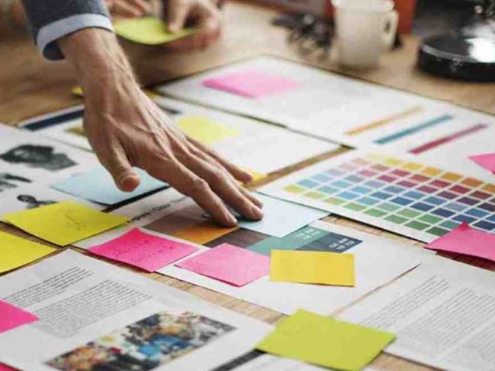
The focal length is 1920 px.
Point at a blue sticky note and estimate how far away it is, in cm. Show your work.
Pixel: (106, 187)
Edge pixels: (51, 185), (165, 185)
Apparent size = 165 - 51 = 114 px
True size ~ 9.1 cm
Depth = focal length * true size / apparent size = 1920 * 9.1 / 114 = 153.3 cm
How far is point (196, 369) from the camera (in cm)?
122.5
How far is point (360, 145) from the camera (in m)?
1.634
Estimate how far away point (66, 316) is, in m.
1.293
